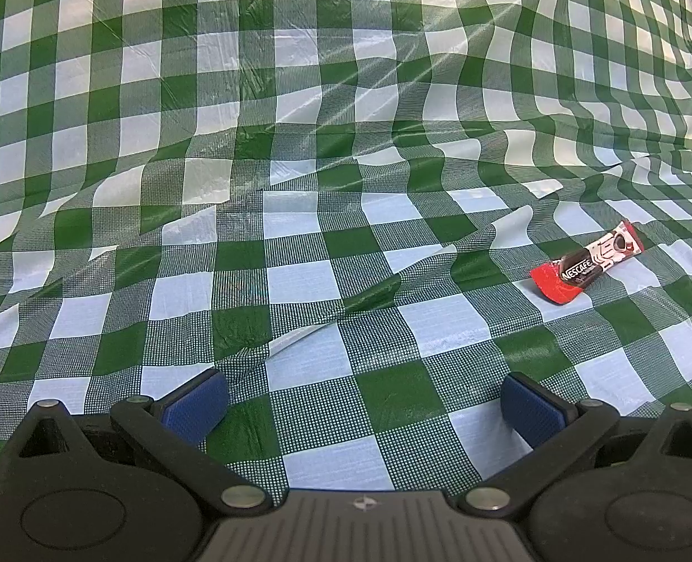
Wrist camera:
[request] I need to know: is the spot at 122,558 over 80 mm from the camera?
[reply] No
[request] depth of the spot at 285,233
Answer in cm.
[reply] Around 23.3 cm.
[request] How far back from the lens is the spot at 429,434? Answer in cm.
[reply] About 13.4 cm.
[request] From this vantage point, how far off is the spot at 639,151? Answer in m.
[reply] 0.332 m or so.
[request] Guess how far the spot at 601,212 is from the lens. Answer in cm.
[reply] 24.6 cm.
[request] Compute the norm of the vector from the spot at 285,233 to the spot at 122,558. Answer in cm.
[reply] It comes to 20.2 cm.
